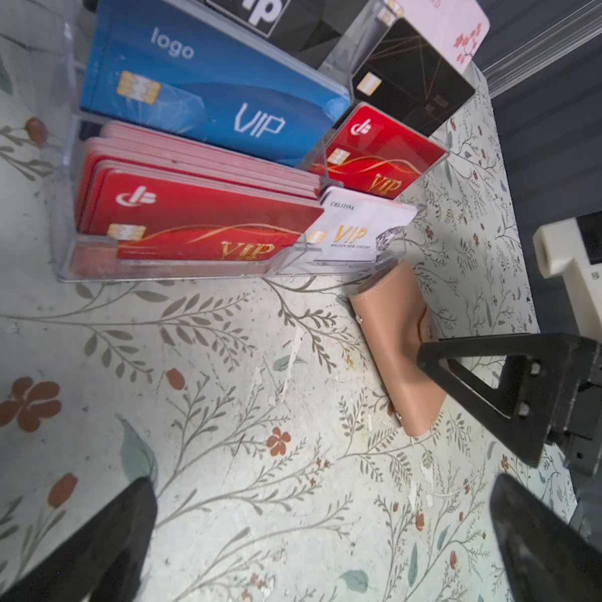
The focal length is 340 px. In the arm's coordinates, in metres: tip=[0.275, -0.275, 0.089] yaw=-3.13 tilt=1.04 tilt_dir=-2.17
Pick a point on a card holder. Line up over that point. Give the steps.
Card holder: pixel (393, 314)
Where the gripper would land: (195, 470)
Gap right in the image ≈ 0.120 m
Gap up in the image ≈ 0.083 m
Image right, in the arm's axes = (cos(yaw), sin(yaw)) = (cos(-3.13), sin(-3.13)) = (-1.000, -0.012)
Image up, in the arm's axes = (-sin(yaw), cos(yaw)) = (0.012, -1.000)
Move = gap right × image right + gap up × image up = 0.120 × (-1.000, -0.012) + 0.083 × (0.012, -1.000) = (-0.119, -0.084) m
New position = tip + move = (0.275, -0.275) + (-0.119, -0.084) = (0.156, -0.359) m
Distance to move = √((-0.119)² + (-0.084)²) = 0.146 m
Lined up before the move (within 0.02 m)? 0.146 ≥ 0.02, so no
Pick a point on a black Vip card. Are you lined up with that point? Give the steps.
Black Vip card: pixel (406, 80)
Where the gripper would land: (195, 470)
Gap right in the image ≈ 0.051 m
Gap up in the image ≈ 0.173 m
Image right, in the arm's axes = (cos(yaw), sin(yaw)) = (cos(-3.13), sin(-3.13)) = (-1.000, -0.012)
Image up, in the arm's axes = (-sin(yaw), cos(yaw)) = (0.012, -1.000)
Move = gap right × image right + gap up × image up = 0.051 × (-1.000, -0.012) + 0.173 × (0.012, -1.000) = (-0.049, -0.174) m
New position = tip + move = (0.275, -0.275) + (-0.049, -0.174) = (0.226, -0.449) m
Distance to move = √((-0.049)² + (-0.174)²) = 0.181 m
Lined up (within 0.02 m)? 0.181 ≥ 0.02, so no
